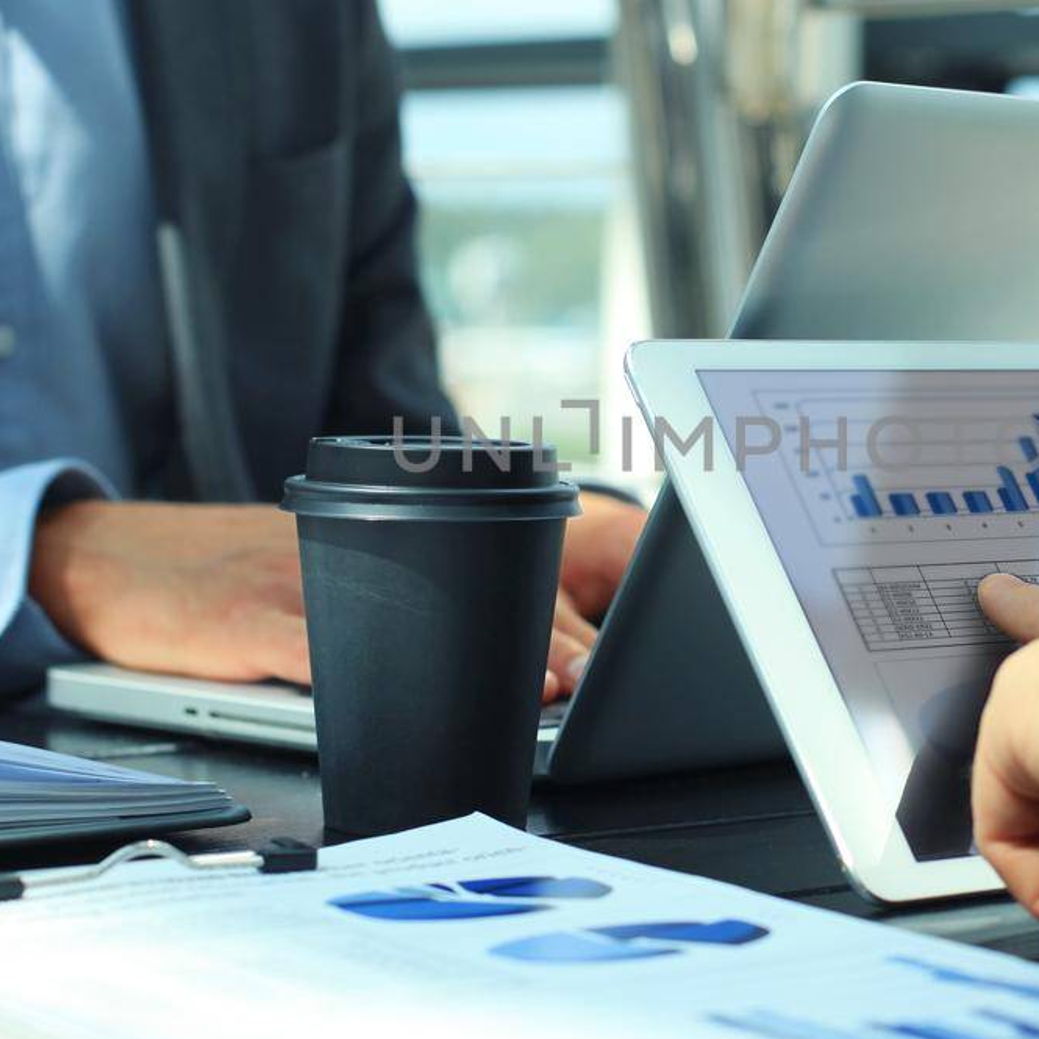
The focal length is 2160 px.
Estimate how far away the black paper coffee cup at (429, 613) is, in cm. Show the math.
Endpoints: (419, 437), (419, 826)
Physical size ≈ 12.1 cm
Apparent size = 826 - 437 = 389 px
Distance = focal length × physical size / apparent size = 2160 × 12.1 / 389 = 67.2 cm
